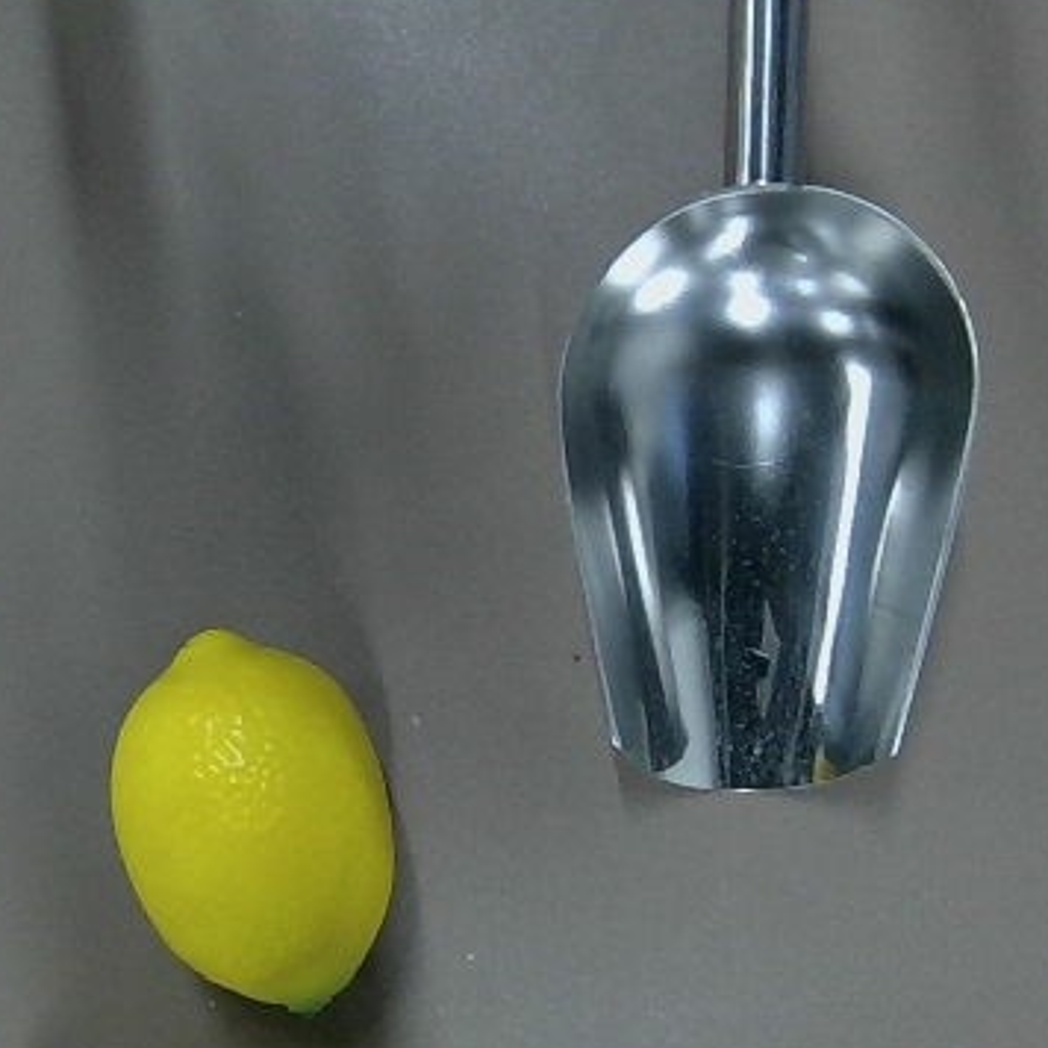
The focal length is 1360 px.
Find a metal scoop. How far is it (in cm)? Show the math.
Position in the image: (769, 501)
Opposite edges: (566, 351), (975, 351)
Size in pixels = 975 - 566 = 409 px
Real size ~ 9.4 cm
Distance from the camera = focal length * real size / size in pixels = 1360 * 9.4 / 409 = 31.3 cm
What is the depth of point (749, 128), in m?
0.316
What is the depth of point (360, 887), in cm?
31.5
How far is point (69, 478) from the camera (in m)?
0.372
